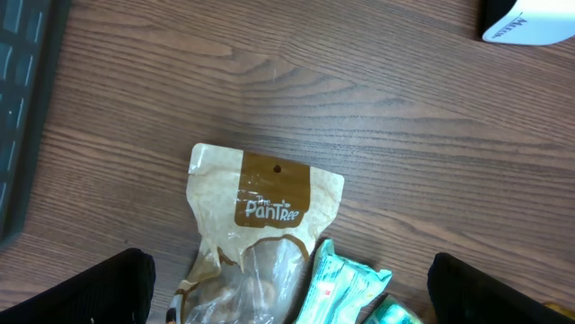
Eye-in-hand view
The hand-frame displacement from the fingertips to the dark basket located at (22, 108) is 22.9 centimeters left, 0.5 centimeters up and 17.3 centimeters forward.
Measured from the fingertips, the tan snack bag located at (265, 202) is 15.9 centimeters away.
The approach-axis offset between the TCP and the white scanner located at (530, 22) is 23.3 centimeters.
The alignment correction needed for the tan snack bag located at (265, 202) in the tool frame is 1.9 centimeters left and 7.0 centimeters down.
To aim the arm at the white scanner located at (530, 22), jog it 22.9 centimeters right and 7.1 centimeters up.
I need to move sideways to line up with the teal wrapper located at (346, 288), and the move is 5.6 centimeters right.
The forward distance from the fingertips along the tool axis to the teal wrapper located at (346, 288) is 12.7 centimeters.
